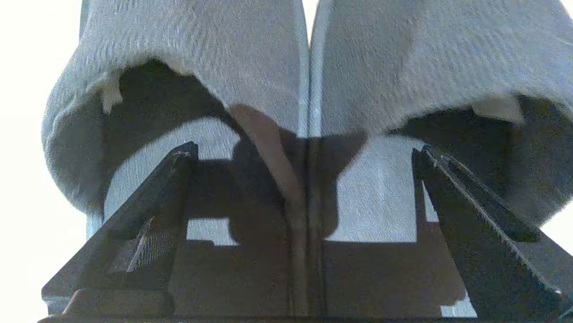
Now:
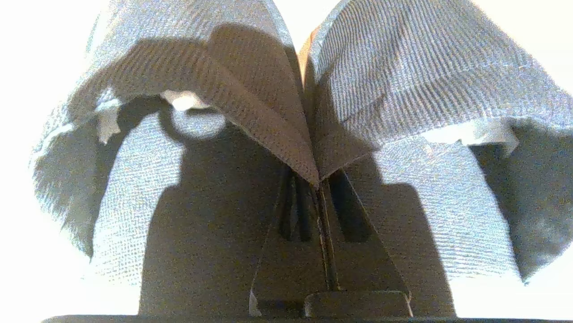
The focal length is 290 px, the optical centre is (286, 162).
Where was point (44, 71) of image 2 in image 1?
out of view
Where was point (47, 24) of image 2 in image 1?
out of view
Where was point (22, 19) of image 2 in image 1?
out of view
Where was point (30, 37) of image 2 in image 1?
out of view
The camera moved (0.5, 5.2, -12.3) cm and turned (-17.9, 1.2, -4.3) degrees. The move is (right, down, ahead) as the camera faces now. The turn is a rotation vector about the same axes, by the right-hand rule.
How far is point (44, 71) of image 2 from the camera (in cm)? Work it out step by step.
In image 1: out of view, so can't triangulate
Depth ≈ 22.6 cm
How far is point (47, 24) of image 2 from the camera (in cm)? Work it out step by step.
In image 1: out of view, so can't triangulate
Depth ≈ 22.4 cm
